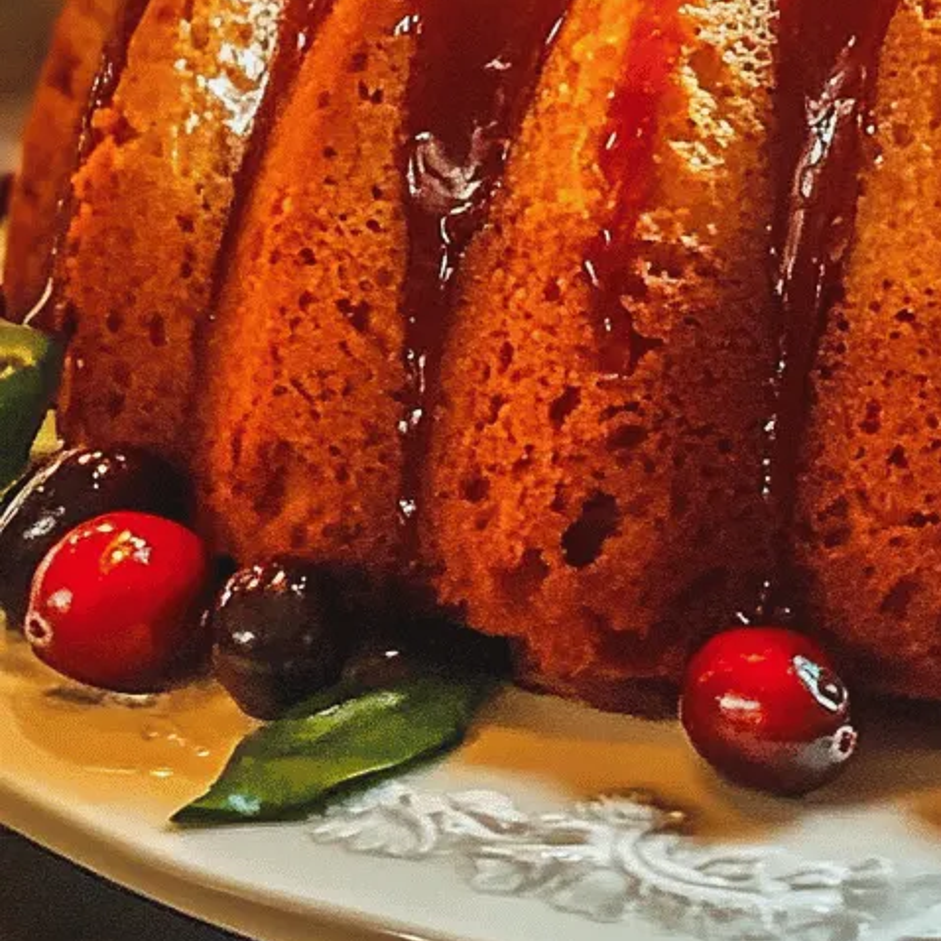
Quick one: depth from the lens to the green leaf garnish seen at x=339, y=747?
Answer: 41.1 cm
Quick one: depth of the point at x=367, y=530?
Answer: 44.1 cm
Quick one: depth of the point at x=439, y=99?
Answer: 43.8 cm
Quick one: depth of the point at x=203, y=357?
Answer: 45.5 cm
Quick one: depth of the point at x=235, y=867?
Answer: 39.3 cm
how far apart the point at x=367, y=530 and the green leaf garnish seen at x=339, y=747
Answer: 3.5 cm
